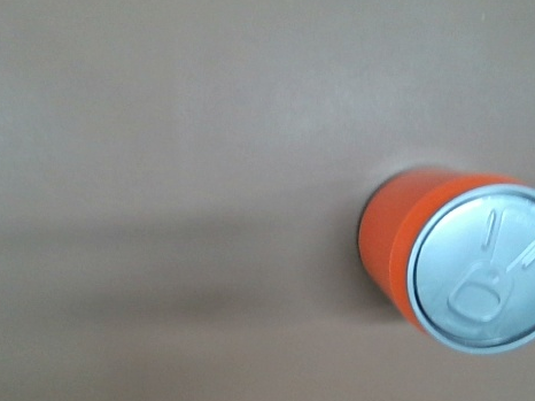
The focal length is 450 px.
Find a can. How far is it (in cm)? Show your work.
Position in the image: (472, 253)
Edge pixels: (428, 332), (506, 175)
Apparent span = sqrt((506 - 428)**2 + (332 - 175)**2) = 175 px
Physical span ~ 16.5 cm
Depth = focal length * physical span / apparent span = 450 * 16.5 / 175 = 42.4 cm
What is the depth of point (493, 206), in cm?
40.4
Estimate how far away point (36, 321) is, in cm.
65.3
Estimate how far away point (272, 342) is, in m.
0.657
